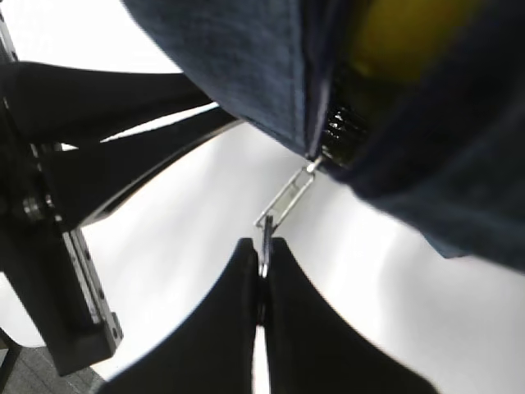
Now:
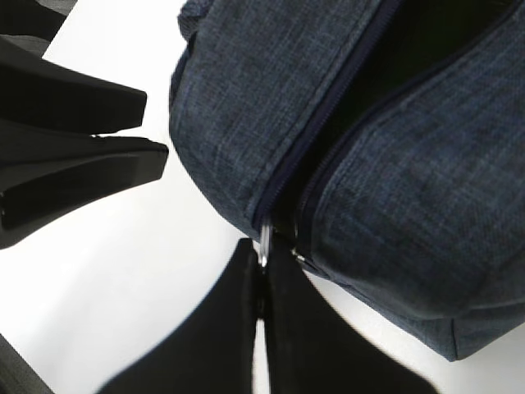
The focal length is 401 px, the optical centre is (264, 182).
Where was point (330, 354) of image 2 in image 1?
on the gripper
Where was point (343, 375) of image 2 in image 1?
on the gripper
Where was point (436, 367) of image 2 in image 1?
[424, 280]
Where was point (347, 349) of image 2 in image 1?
on the gripper
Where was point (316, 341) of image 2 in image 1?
on the gripper
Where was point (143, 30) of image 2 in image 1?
out of view
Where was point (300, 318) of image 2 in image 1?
on the gripper
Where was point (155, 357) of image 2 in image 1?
on the gripper
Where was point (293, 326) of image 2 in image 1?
on the gripper
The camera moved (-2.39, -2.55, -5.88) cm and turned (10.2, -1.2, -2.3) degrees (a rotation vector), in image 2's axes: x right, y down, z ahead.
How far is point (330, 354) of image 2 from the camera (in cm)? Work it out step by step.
Same point in image 1: it moves with the camera, so can't triangulate
Estimated depth ≈ 6.5 cm
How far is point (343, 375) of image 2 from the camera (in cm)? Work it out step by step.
Same point in image 1: it moves with the camera, so can't triangulate
Estimated depth ≈ 5.8 cm
